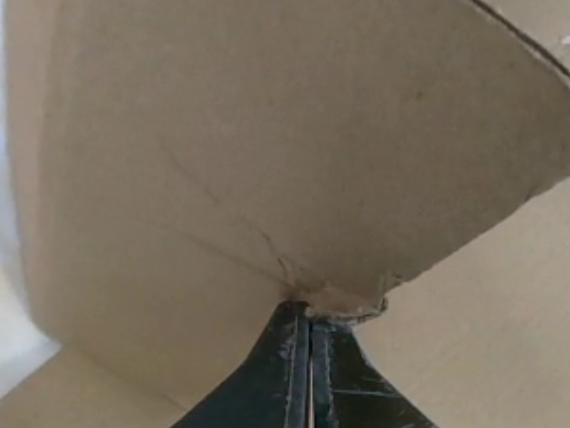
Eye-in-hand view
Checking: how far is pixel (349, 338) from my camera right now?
0.120 m.
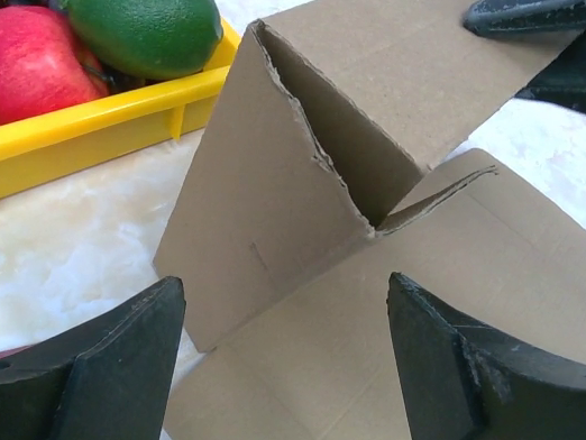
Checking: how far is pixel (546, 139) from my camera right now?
0.486 m.
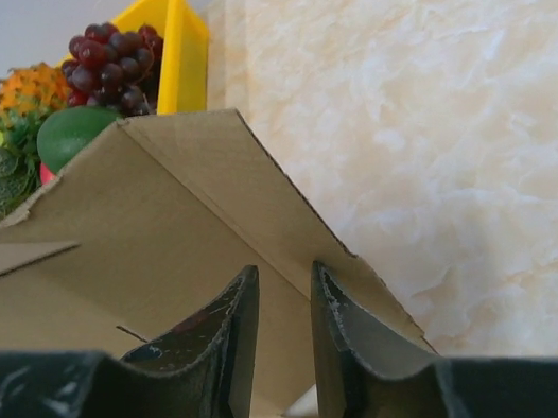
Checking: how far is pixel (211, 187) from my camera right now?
0.144 m.
